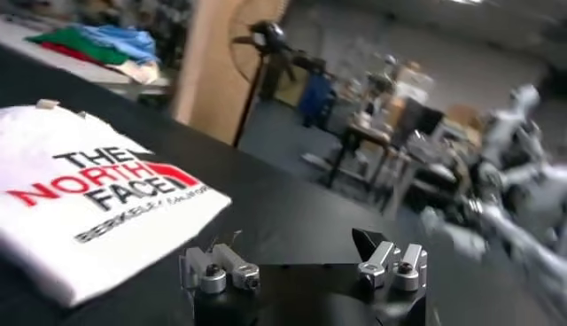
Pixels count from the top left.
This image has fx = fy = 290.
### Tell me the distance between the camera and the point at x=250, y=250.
0.336 meters

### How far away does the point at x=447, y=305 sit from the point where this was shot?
0.410 meters

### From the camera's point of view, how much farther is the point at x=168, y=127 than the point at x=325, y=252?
0.148 meters

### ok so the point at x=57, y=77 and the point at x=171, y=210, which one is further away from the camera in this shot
The point at x=57, y=77

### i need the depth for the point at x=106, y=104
0.516 meters

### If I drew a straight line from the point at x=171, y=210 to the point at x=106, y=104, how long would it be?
0.315 meters

